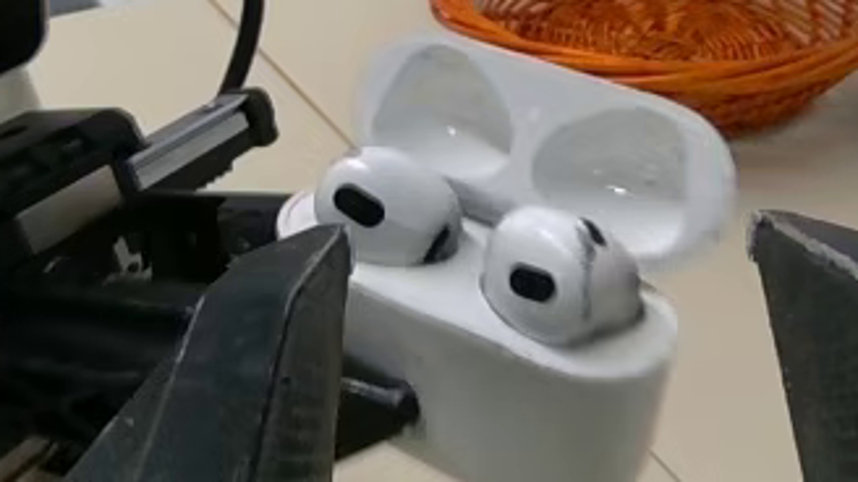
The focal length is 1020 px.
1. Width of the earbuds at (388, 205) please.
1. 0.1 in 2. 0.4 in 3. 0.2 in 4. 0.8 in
4. 0.8 in
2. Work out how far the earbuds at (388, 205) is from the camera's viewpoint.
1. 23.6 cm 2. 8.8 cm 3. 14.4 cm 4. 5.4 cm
3. 14.4 cm
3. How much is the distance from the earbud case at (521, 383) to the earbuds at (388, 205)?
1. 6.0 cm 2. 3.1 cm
2. 3.1 cm
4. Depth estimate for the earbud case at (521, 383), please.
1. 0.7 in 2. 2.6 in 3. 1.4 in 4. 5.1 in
4. 5.1 in
